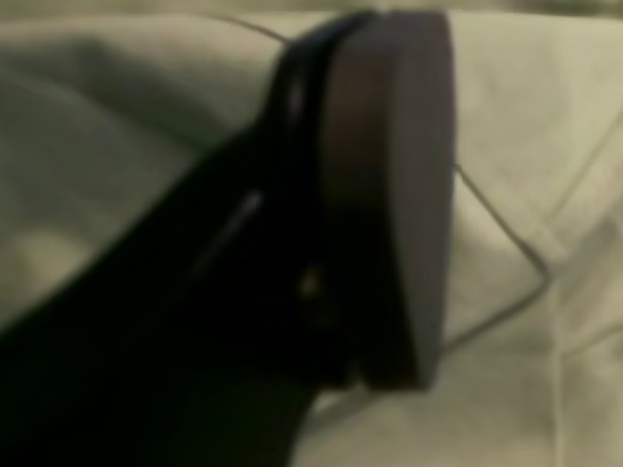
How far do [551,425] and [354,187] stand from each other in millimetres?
133

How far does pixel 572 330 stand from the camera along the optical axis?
0.202 metres

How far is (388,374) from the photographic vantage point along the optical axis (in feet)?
0.330

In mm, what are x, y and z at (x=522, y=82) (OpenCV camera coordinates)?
(48, -34, 199)

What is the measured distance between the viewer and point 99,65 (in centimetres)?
18.2

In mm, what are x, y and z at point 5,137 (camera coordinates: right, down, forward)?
(-54, -19, 186)

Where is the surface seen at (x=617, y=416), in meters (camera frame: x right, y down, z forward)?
(0.071, 0.044, 0.203)

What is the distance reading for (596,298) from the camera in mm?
201

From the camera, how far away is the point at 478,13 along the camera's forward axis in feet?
0.663

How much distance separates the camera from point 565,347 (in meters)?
0.202

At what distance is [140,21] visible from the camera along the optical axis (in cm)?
18.4

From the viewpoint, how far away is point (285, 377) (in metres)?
0.097

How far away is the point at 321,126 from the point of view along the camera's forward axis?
0.089 metres
